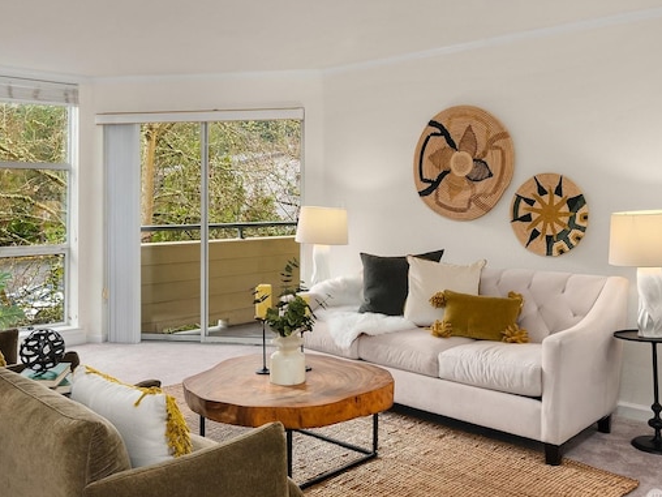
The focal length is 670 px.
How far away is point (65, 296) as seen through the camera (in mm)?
6137

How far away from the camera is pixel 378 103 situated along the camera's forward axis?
538cm

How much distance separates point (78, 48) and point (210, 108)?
4.33 feet

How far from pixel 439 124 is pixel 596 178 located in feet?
4.06

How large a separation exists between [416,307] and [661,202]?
1571 mm

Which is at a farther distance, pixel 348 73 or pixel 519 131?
pixel 348 73

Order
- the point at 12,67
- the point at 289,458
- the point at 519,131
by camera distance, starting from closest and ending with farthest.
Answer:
1. the point at 289,458
2. the point at 519,131
3. the point at 12,67

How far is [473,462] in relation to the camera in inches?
129

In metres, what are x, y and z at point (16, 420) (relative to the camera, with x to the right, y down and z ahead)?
(-0.83, 0.46, 1.76)

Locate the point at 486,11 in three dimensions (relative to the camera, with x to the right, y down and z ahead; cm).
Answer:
(93, -142, 399)

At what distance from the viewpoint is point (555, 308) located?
3994mm

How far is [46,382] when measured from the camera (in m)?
2.15

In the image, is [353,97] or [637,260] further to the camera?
[353,97]

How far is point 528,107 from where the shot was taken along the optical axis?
4488 millimetres

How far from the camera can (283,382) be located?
9.97 feet

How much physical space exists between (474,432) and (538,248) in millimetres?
1364

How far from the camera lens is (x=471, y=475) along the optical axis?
3.11m

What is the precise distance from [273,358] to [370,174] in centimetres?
271

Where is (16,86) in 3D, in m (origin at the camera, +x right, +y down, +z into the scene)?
(-2.67, -1.37, 5.62)

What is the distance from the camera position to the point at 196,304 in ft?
20.4

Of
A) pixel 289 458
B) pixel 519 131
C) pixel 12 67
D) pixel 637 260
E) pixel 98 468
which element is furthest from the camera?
pixel 12 67

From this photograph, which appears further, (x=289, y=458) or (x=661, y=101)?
(x=661, y=101)

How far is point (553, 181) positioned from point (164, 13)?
106 inches
